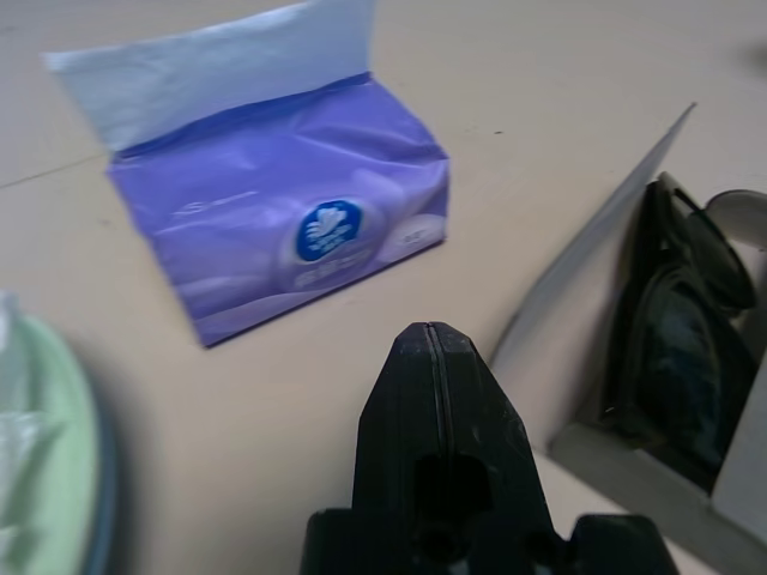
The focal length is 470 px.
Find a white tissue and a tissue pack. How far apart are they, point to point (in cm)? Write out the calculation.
White tissue: pixel (139, 90), depth ≈ 15.1 cm
Tissue pack: pixel (276, 176), depth ≈ 16.7 cm
Difference in the image plane ≈ 4.7 cm
Depth difference = 16.7 − 15.1 = 1.6 cm
Total distance = √(difference in the image plane² + depth difference²) = √(4.7² + 1.6²) = 5.0 cm
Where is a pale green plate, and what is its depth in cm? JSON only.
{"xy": [52, 509], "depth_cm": 11.8}
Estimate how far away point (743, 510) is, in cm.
11.2
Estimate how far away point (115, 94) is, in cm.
14.8
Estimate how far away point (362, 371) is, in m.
0.172
